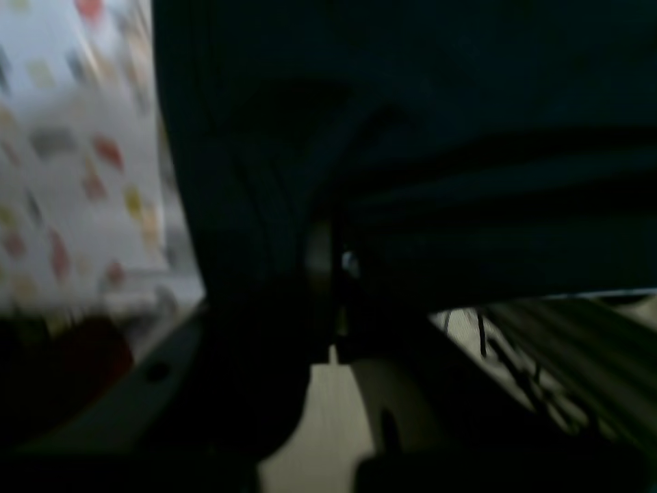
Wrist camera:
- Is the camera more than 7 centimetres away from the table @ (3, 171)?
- yes
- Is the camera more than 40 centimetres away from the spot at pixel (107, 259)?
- no
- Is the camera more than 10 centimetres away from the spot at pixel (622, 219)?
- yes
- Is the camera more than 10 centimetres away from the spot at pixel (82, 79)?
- yes
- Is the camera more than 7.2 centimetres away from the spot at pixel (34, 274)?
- yes
